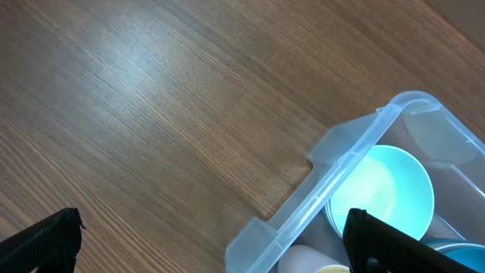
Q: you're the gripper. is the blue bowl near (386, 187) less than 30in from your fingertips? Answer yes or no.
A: yes
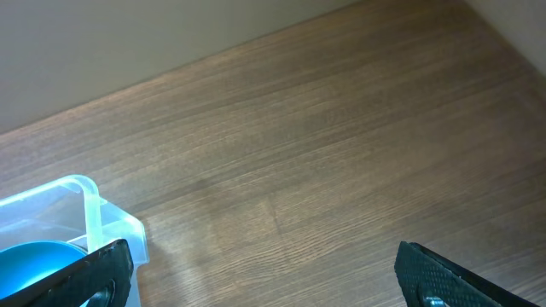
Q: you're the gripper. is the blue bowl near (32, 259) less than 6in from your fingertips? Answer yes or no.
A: no
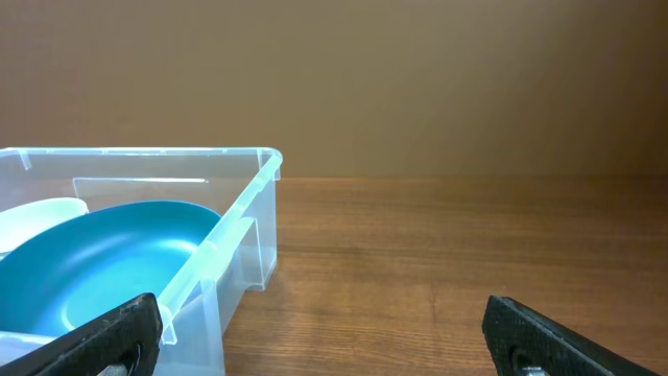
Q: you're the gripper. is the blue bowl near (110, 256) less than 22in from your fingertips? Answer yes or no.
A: yes
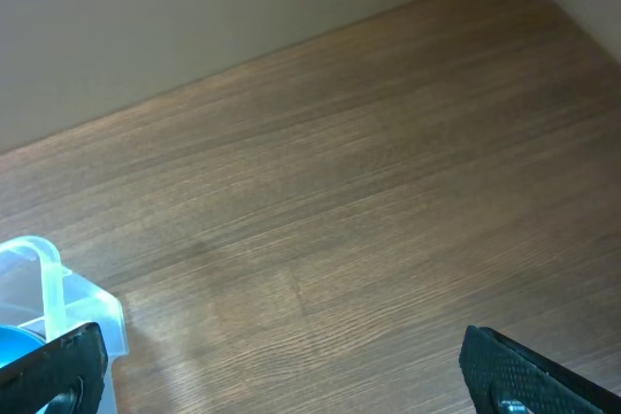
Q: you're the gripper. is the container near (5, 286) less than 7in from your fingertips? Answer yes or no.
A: no
